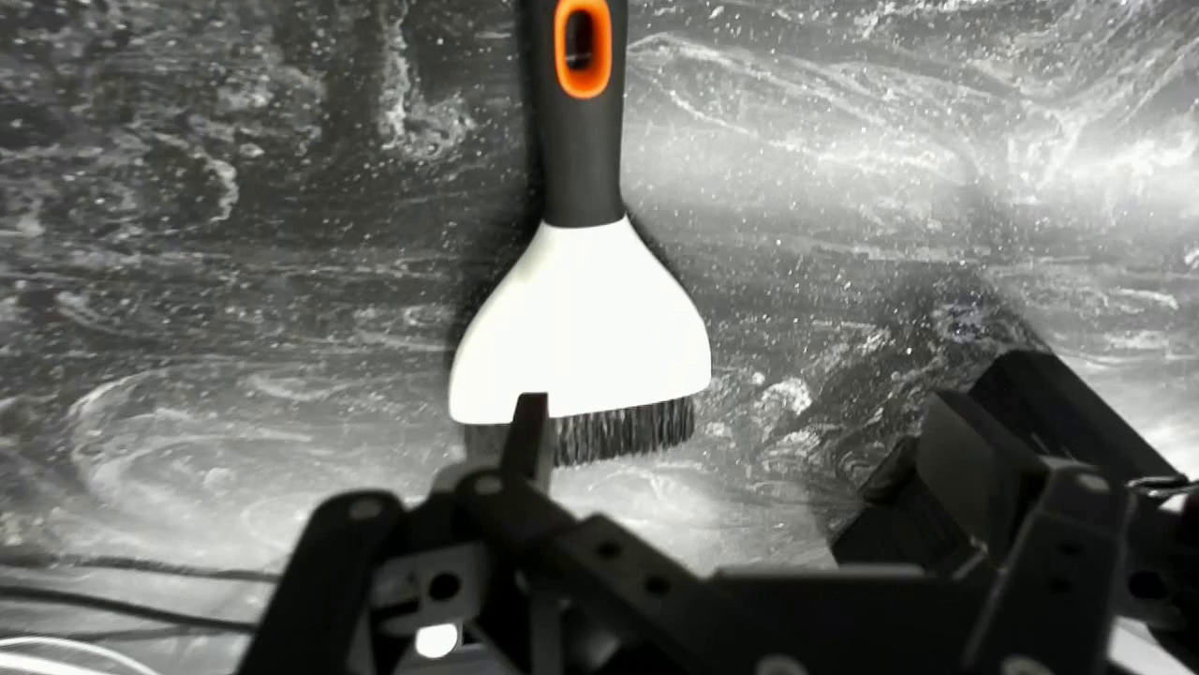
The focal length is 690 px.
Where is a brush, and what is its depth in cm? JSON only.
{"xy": [584, 334], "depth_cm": 34.0}
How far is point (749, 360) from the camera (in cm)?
41.0
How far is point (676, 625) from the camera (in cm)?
7.7
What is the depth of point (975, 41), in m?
0.300
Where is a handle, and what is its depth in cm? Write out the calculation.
Pixel: (576, 202)
Endpoints: (535, 113), (622, 113)
Size in pixels = 622 - 535 = 87 px
Actual size ≈ 3.5 cm
Depth = focal length × actual size / size in pixels = 690 × 3.5 / 87 = 27.8 cm
